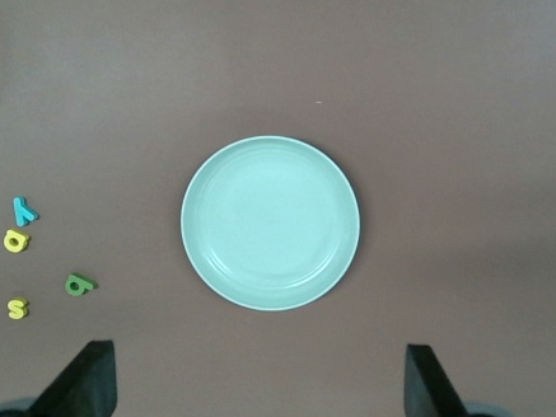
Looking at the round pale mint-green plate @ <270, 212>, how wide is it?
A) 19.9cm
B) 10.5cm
A) 19.9cm
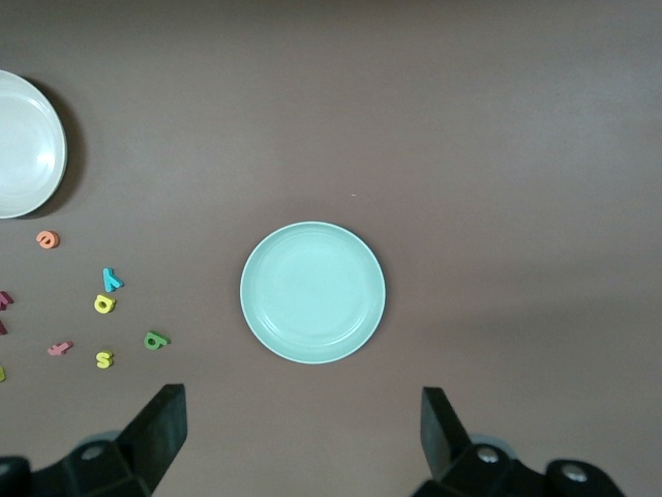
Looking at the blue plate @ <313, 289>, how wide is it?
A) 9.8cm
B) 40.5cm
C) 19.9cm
C) 19.9cm
